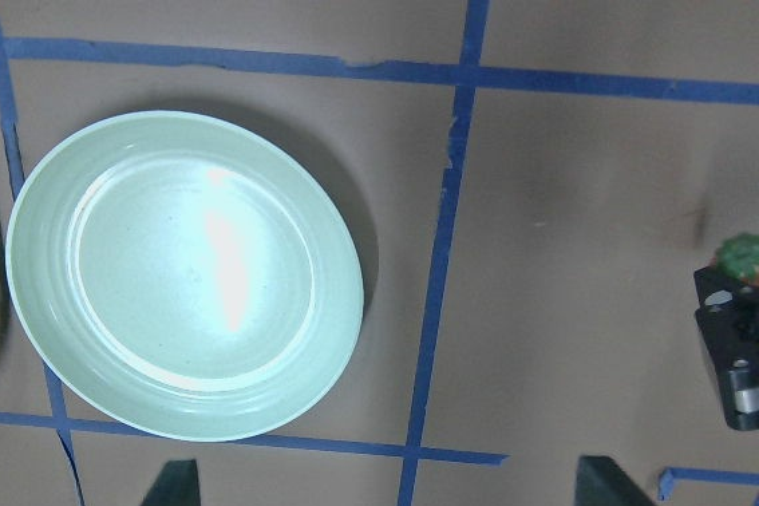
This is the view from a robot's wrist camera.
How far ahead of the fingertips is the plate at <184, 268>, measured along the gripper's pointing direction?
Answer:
Projected onto the approach axis, the distance from the fingertips to the plate at <184, 268> comes to 20.4cm.
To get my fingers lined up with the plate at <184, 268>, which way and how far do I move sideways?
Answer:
To line the gripper up with the plate at <184, 268>, it needs to move 10.5cm to the left.
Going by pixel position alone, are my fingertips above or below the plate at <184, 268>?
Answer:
The fingertips appear below the plate at <184, 268> in the image.
